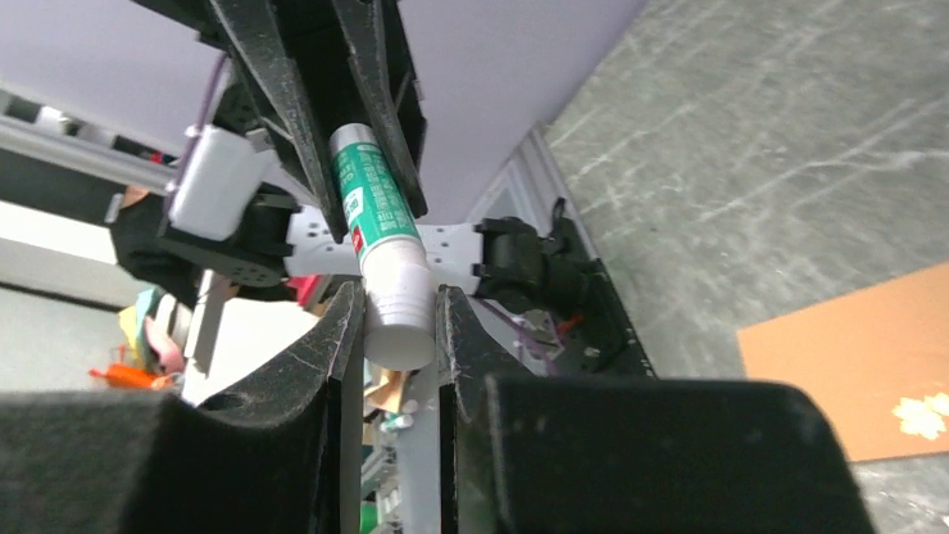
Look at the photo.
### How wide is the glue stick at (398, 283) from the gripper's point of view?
0.7 inches

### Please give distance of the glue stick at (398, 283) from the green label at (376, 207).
1.2 inches

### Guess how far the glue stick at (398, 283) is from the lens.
5.5 inches

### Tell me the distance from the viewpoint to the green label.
6.4 inches

